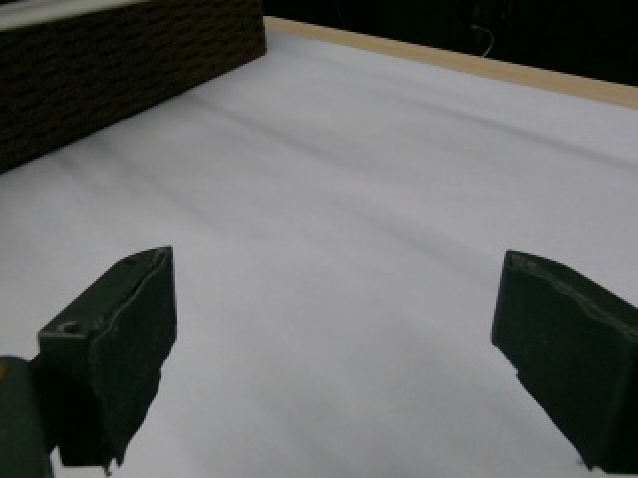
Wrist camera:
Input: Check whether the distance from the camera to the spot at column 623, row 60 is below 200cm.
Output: Yes.
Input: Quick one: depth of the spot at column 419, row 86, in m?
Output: Approx. 0.41m.
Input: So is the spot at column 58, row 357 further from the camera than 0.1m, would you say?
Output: No.
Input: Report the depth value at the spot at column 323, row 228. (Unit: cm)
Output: Approx. 28cm.
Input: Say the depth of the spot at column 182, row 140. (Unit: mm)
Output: Approx. 372mm.
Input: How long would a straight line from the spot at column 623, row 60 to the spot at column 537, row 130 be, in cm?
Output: Approx. 128cm.
